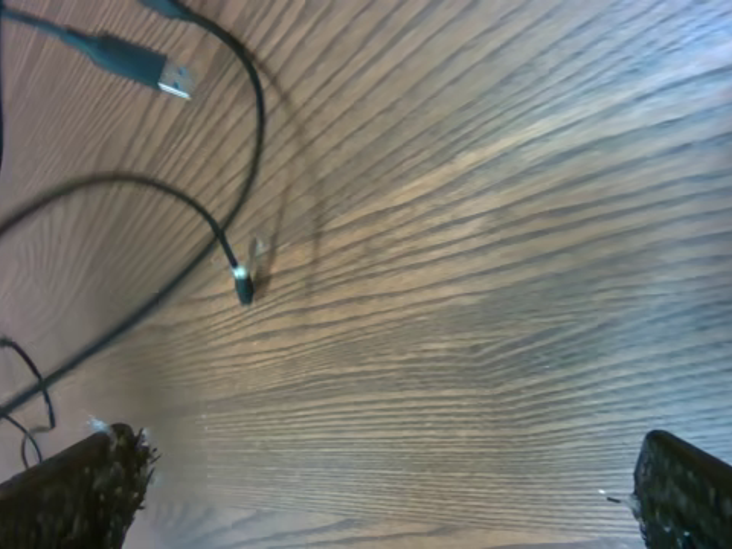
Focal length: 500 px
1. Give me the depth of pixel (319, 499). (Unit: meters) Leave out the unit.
0.314
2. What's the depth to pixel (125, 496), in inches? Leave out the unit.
3.5
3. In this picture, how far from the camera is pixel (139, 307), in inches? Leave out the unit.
15.2
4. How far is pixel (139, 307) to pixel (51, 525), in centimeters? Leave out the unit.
34.1
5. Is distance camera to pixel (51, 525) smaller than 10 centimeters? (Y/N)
Y
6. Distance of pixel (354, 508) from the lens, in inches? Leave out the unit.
11.6
